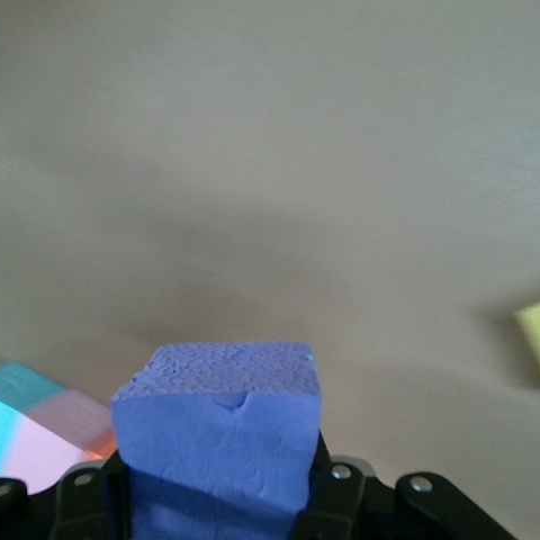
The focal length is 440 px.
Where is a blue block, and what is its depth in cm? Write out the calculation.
Location: (217, 419)
Edge pixels: (119, 443), (317, 439)
Span in the image = sqrt((317 - 119)^2 + (443 - 439)^2) = 198 px
Actual span ≈ 5.3 cm
Distance from the camera = focal length * actual span / span in the image = 440 * 5.3 / 198 = 11.8 cm
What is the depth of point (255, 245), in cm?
31.8
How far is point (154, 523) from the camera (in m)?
0.12
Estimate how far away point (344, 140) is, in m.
0.29
